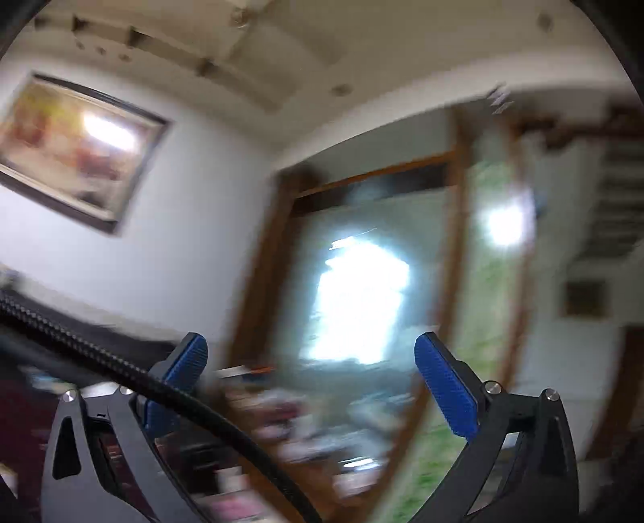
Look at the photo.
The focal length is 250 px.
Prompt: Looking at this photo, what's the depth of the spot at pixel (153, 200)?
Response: about 156.3 cm

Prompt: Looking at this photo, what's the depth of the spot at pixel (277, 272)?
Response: about 176.6 cm

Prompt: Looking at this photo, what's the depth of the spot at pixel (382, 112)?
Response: about 126.4 cm

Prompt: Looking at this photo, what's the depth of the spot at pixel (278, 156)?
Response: about 219.3 cm

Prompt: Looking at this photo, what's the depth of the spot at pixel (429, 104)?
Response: about 101.2 cm

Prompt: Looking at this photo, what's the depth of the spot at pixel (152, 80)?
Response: about 133.4 cm

